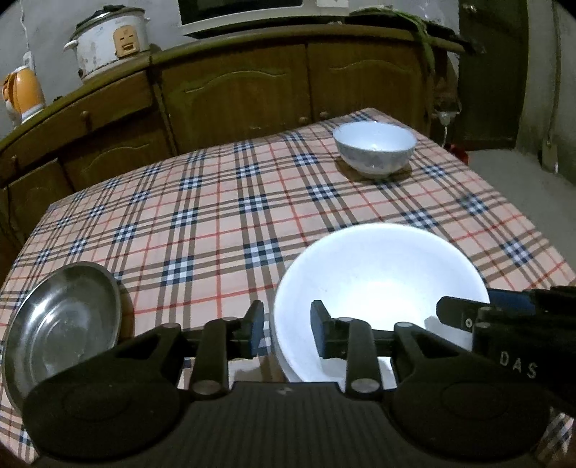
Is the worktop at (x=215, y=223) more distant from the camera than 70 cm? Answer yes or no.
no
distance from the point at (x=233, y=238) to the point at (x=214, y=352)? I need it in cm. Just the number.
24.8
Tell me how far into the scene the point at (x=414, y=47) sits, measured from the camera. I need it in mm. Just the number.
537
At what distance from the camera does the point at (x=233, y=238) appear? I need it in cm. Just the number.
31.9
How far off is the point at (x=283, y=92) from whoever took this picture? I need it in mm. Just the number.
604
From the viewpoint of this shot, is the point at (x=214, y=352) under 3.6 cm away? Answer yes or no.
no
